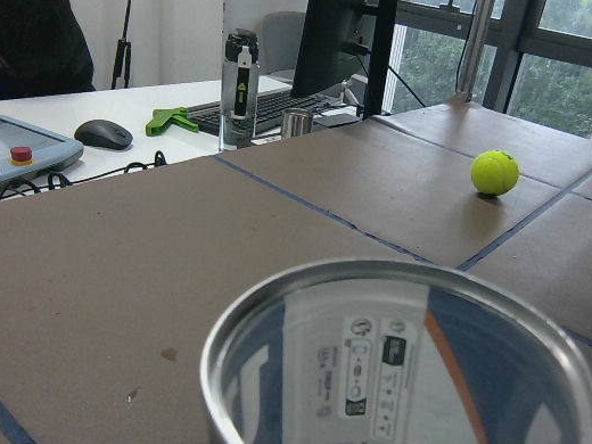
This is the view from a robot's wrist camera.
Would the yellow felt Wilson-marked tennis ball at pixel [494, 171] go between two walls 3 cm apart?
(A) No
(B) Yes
A
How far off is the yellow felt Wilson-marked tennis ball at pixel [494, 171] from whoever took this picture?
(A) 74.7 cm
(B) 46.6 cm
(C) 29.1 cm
A
